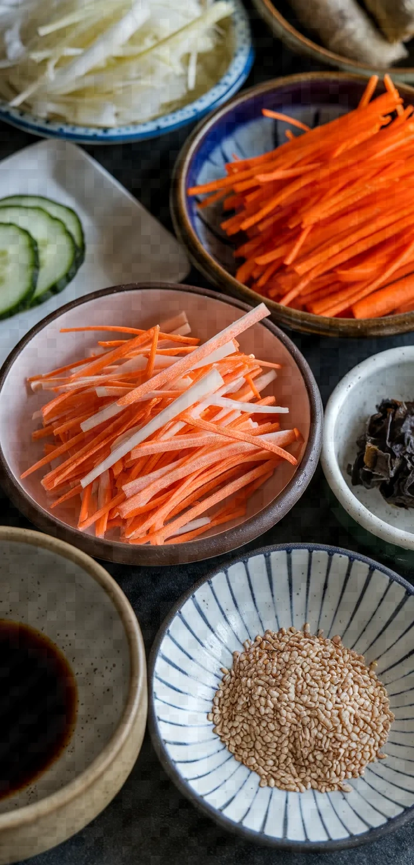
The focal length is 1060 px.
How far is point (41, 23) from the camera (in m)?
0.520
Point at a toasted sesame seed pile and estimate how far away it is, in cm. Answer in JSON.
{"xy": [301, 711], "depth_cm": 38.2}
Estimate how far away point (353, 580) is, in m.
0.403
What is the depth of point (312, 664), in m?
0.395
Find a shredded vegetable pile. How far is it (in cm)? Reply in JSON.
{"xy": [162, 431], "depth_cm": 40.3}
